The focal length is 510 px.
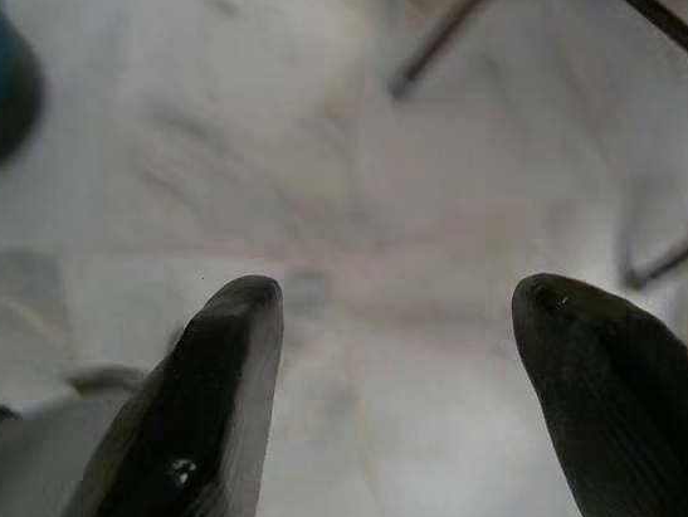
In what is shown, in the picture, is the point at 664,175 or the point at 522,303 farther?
the point at 664,175

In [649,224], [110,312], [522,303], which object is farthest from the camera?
[649,224]

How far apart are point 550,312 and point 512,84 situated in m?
0.870

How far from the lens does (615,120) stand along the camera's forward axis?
896mm

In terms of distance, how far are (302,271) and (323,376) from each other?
146 millimetres

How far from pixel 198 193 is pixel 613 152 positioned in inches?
27.50

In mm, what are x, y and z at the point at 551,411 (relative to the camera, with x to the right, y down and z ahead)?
(36, 27, 90)

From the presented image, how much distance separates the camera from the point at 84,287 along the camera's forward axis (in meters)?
0.658

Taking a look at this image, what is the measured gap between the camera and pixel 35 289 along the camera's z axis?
658 mm

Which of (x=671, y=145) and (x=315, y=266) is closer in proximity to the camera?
(x=315, y=266)

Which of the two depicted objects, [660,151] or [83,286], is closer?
[83,286]

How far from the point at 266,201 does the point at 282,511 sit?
16.23 inches

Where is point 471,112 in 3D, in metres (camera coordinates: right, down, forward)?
(0.205, -0.239, 0.841)

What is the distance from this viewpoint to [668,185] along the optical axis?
903mm

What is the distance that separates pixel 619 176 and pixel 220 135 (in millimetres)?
671

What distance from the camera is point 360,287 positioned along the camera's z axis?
0.715 meters

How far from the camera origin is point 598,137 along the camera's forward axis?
890 mm

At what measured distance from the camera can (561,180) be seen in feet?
2.867

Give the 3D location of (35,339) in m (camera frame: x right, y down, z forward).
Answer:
(-0.401, 0.104, 0.644)

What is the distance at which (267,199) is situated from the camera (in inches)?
27.36

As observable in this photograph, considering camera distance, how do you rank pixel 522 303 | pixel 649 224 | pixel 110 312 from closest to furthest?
1. pixel 522 303
2. pixel 110 312
3. pixel 649 224

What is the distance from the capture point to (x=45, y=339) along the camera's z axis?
0.644 m

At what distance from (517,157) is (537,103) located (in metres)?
0.103
